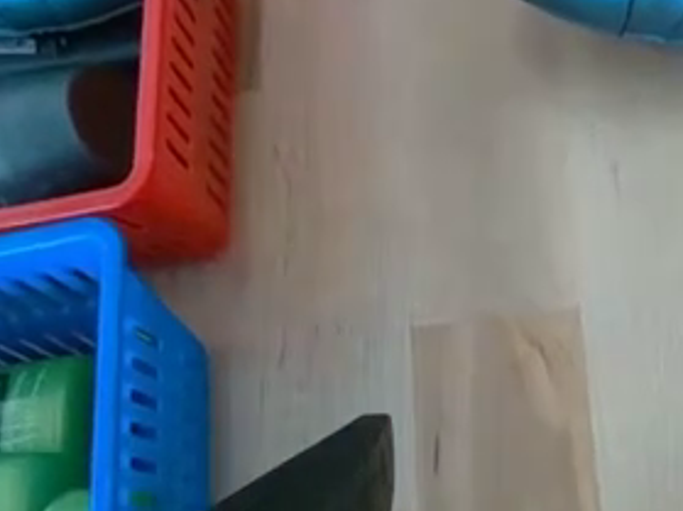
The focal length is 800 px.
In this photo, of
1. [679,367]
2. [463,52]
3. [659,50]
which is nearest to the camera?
[679,367]

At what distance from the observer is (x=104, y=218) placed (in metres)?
0.18

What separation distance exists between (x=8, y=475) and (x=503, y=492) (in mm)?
107

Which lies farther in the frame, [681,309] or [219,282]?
[219,282]

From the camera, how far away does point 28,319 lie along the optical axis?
0.21 m

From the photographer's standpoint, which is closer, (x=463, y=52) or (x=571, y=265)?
(x=571, y=265)

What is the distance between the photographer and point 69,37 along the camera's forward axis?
230mm

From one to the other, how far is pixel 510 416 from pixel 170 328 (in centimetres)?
8.3

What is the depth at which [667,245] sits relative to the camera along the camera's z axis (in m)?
0.19

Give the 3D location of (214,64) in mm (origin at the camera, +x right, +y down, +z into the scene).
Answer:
(-33, -52, 234)

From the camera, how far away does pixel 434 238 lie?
0.698ft

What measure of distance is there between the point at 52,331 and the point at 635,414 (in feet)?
0.47

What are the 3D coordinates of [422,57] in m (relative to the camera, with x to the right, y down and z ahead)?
(0.024, -0.057, 0.234)

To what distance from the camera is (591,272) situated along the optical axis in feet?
0.63

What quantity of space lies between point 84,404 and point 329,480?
13.8 centimetres

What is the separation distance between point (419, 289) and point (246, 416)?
0.186ft

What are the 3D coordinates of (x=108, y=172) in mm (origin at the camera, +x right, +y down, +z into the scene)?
(-55, -20, 214)

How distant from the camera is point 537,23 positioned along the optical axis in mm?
223

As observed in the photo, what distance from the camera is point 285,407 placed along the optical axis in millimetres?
213

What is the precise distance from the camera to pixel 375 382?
0.21 m

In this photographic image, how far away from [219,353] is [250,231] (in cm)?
3.6

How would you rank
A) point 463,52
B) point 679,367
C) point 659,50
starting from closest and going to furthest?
point 679,367
point 659,50
point 463,52

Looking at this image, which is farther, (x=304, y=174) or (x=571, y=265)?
(x=304, y=174)
